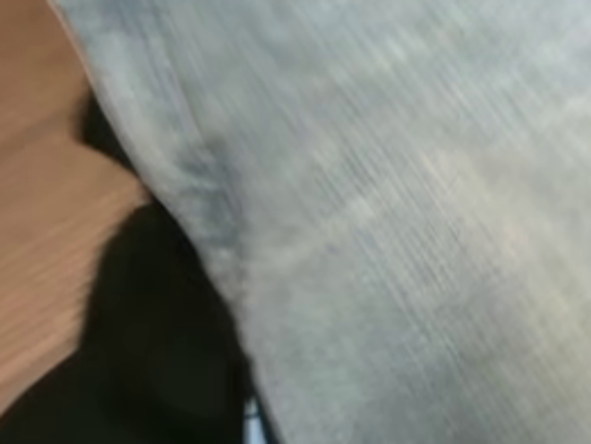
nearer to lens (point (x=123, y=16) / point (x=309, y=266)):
Point (x=309, y=266).
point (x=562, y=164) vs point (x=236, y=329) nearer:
Point (x=562, y=164).
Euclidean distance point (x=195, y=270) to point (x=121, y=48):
79mm.
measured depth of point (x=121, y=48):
238mm.
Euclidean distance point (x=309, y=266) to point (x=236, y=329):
65mm.
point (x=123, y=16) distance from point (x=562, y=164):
142mm.
